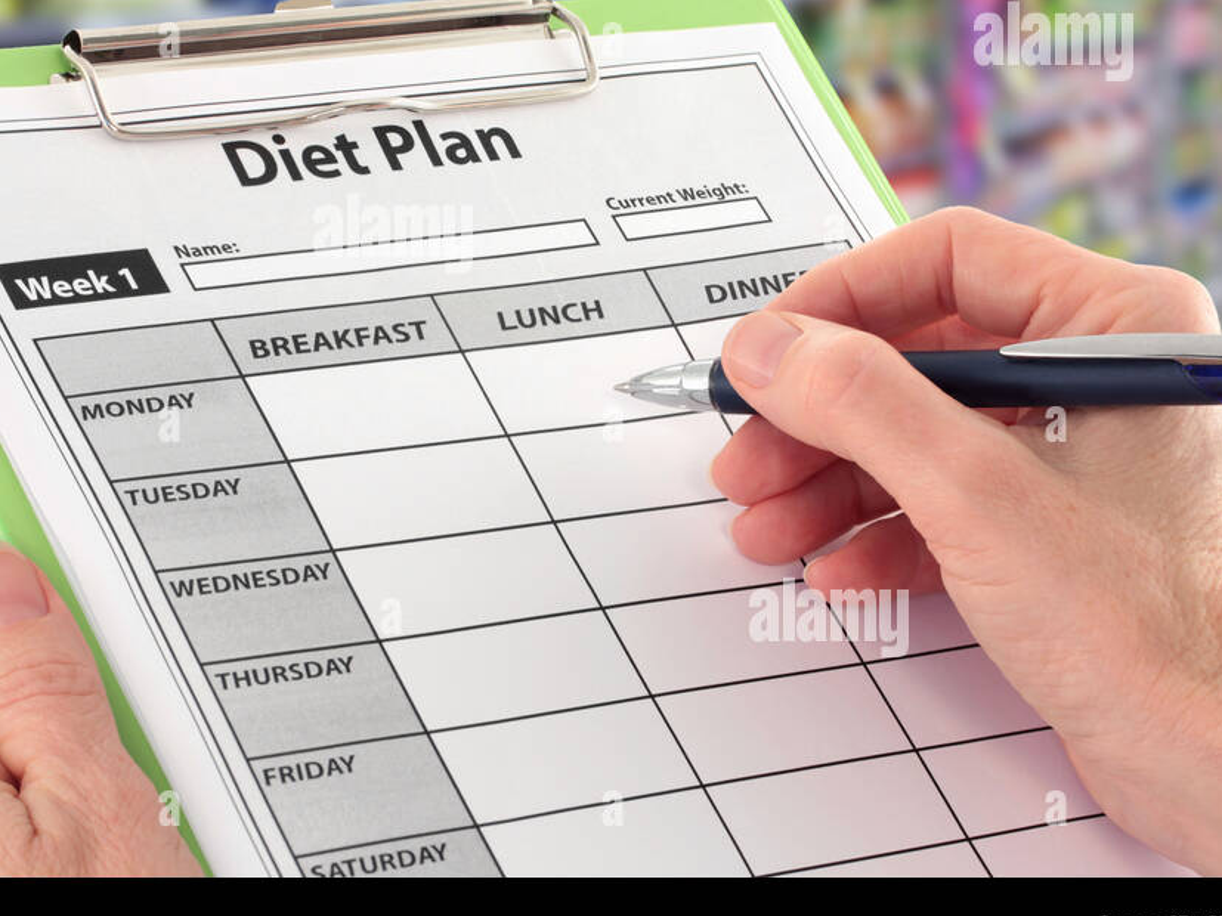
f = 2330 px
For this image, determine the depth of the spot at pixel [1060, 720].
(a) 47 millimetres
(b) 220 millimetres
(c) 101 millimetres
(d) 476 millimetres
d
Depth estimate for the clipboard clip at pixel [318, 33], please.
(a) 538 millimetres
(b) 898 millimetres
a
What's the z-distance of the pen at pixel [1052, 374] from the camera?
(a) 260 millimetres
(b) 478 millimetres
b
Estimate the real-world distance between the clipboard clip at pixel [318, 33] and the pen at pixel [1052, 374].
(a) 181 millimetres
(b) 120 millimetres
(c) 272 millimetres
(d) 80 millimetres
a
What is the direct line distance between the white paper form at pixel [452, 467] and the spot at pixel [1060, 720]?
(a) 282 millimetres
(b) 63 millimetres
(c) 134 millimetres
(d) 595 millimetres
c
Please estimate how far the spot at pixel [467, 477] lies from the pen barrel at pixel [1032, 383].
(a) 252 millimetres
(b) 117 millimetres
b
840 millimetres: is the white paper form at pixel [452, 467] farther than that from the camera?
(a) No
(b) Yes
a
